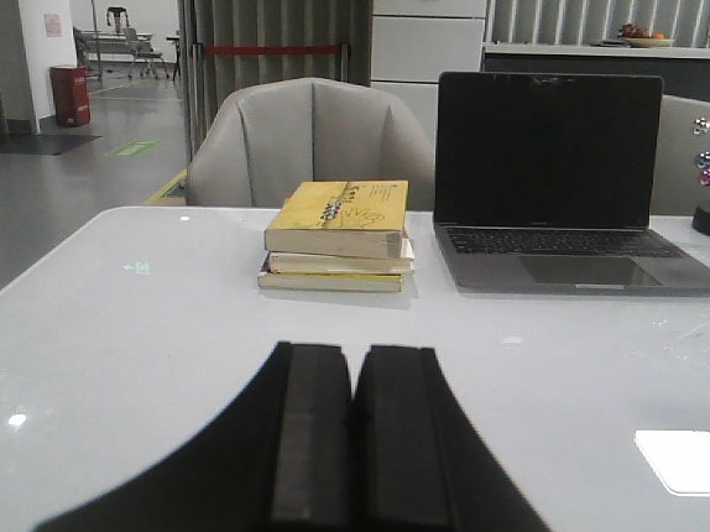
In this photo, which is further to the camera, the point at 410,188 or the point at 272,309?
the point at 410,188

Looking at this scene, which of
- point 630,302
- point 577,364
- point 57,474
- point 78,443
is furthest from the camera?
point 630,302

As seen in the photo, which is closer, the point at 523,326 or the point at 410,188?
the point at 523,326

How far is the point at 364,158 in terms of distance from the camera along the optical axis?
116.9 cm

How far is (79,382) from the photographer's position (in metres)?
0.47

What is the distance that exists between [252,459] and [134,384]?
17.02 inches

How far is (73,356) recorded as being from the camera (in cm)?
51.1

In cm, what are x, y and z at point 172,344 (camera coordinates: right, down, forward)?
(-15.9, 6.8, 53.3)

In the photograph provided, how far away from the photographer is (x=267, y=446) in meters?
0.08

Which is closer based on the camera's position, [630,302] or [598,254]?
[630,302]

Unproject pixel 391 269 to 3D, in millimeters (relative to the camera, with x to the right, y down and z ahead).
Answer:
(39, 3, 643)

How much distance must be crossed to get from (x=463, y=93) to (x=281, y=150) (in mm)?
463

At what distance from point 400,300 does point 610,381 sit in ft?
0.71

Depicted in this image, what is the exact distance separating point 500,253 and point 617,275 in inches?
5.21

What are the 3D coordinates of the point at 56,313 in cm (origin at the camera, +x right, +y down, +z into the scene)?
(-28.4, 4.5, 58.2)

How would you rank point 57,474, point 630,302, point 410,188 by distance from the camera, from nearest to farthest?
1. point 57,474
2. point 630,302
3. point 410,188

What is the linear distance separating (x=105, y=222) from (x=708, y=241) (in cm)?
82.4

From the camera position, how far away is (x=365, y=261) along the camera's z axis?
0.64m

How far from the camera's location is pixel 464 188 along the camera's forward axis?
82.7 centimetres

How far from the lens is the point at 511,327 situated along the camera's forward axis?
57.8 cm

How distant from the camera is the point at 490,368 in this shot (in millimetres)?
509

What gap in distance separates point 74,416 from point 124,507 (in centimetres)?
41.8

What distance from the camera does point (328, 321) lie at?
0.58m
